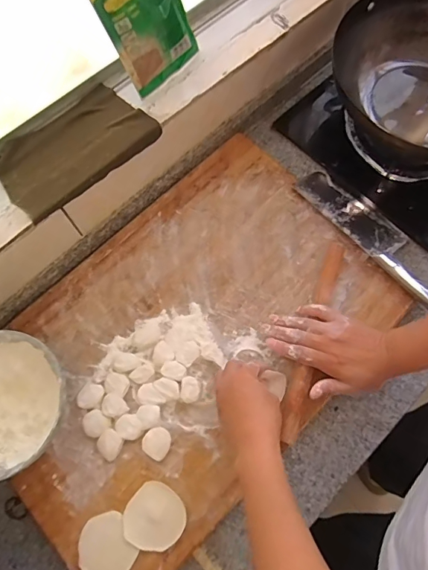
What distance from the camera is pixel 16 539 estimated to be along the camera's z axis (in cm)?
56.4

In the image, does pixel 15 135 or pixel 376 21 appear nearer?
pixel 15 135

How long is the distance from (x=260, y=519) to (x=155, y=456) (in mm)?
186

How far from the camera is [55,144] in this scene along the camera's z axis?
56.9cm

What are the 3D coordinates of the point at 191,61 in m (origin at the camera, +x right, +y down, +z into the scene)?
(-0.032, -0.328, 0.605)

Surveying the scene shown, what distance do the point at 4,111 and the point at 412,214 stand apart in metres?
0.613

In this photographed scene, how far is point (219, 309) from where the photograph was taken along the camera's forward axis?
0.618m

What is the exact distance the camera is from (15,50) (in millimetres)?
540

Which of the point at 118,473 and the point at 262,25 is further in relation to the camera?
the point at 262,25

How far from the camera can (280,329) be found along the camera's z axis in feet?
1.894

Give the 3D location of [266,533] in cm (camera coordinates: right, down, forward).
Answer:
(4.9, 22.7, 40.6)

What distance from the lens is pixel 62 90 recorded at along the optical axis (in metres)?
0.558

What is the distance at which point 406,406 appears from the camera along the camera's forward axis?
0.592 metres

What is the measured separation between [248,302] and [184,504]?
0.271 meters

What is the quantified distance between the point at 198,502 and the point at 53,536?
0.180m

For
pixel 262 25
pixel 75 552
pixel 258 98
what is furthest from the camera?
pixel 258 98

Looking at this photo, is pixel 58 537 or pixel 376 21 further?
pixel 376 21

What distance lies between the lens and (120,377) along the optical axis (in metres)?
0.586

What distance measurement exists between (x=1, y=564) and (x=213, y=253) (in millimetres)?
482

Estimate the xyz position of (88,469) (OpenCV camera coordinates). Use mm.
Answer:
(-160, 234, 560)

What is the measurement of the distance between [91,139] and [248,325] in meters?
0.337

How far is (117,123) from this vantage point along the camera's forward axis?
0.576 meters

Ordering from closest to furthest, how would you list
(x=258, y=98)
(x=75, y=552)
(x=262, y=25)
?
(x=75, y=552)
(x=262, y=25)
(x=258, y=98)
